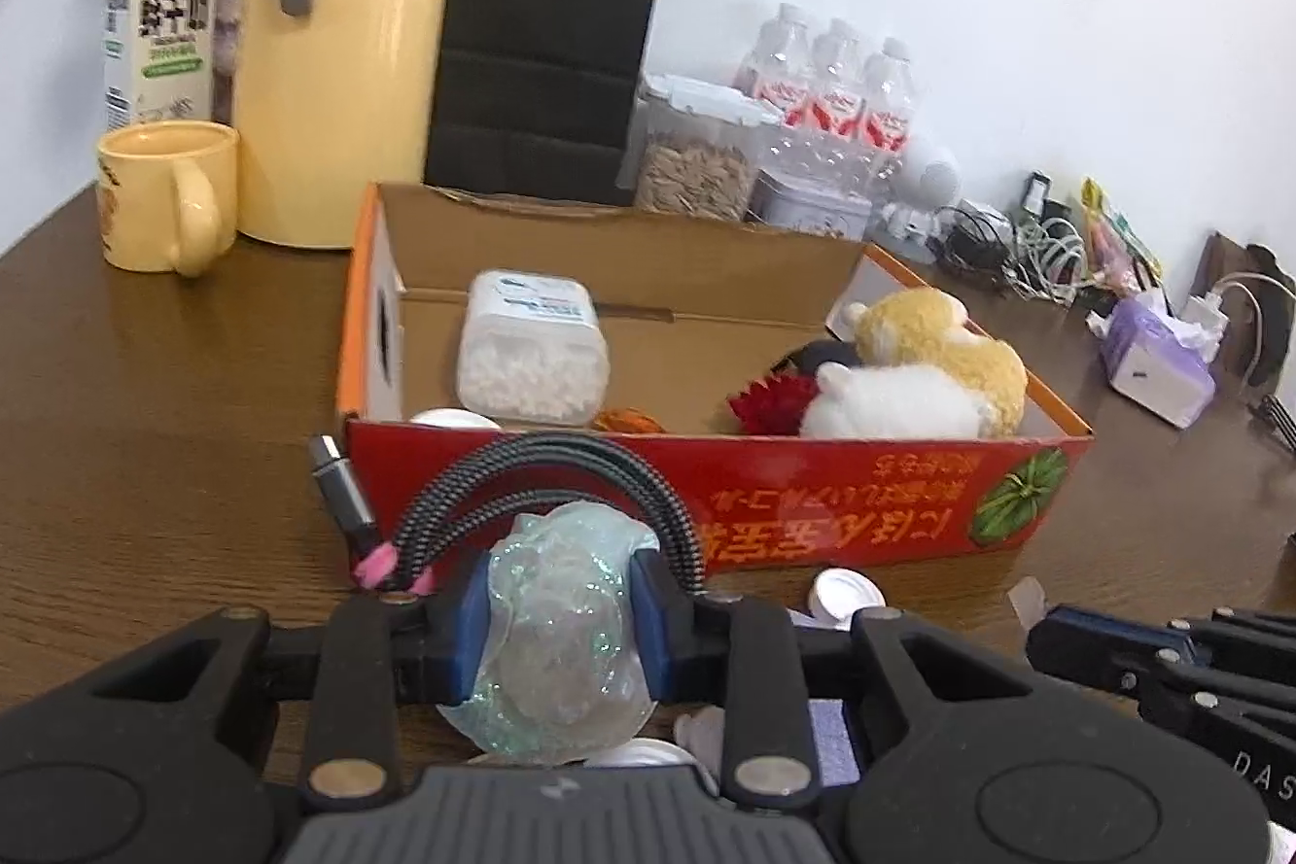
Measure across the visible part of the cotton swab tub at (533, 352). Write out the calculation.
Actual size ≈ 6.7 cm
Edges: (459, 340), (608, 357)
Size in the image = sqrt((608 - 459)^2 + (357 - 340)^2) = 150 px
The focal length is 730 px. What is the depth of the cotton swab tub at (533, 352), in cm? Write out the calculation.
Depth = focal length * actual size / size in the image = 730 * 6.7 / 150 = 32.6 cm
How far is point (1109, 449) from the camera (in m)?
0.435
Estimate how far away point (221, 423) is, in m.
0.295
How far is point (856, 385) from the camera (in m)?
0.285
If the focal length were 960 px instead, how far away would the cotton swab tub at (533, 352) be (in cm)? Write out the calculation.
Depth = focal length * actual size / size in the image = 960 * 6.7 / 150 = 42.9 cm
